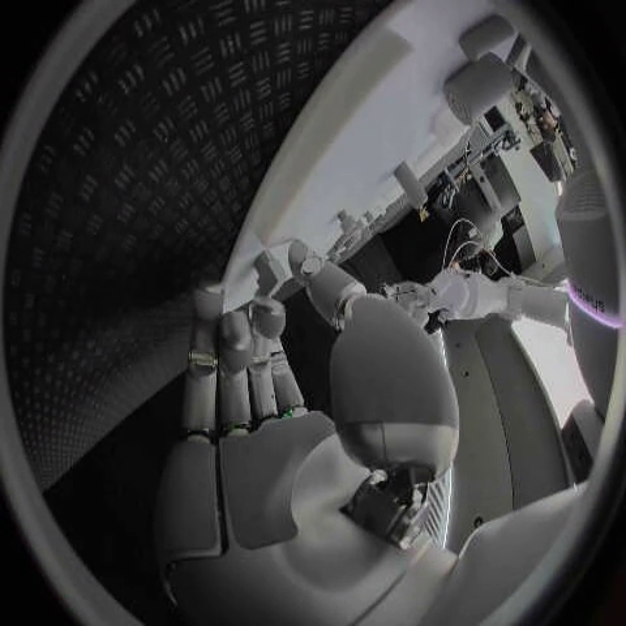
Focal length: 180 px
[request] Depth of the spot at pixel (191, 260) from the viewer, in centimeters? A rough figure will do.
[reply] 8 centimeters
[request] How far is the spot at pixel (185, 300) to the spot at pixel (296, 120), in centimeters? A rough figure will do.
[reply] 11 centimeters
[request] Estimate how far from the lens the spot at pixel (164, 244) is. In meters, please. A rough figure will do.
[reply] 0.06 meters
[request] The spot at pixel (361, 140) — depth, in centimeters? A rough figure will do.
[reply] 7 centimeters
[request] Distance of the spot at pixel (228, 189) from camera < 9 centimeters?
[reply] yes
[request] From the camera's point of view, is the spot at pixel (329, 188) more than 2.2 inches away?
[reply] yes
